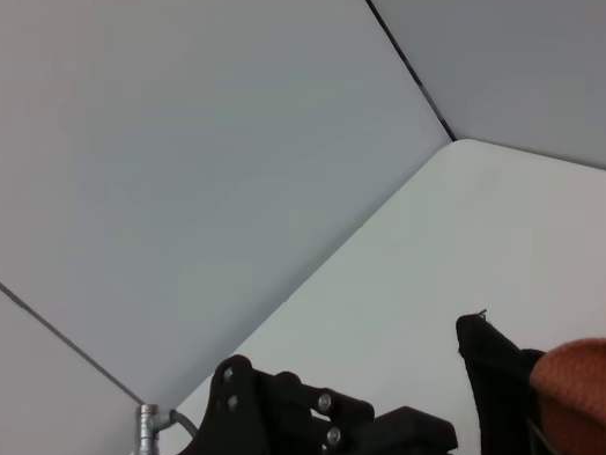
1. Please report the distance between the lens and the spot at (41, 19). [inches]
approximately 21.6 in
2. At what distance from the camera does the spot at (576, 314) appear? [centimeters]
approximately 47.4 cm
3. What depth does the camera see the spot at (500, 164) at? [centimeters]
approximately 65.8 cm
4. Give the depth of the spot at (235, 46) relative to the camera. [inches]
approximately 24.6 in
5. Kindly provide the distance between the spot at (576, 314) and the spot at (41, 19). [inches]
approximately 17.8 in
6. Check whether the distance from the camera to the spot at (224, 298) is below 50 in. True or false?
true
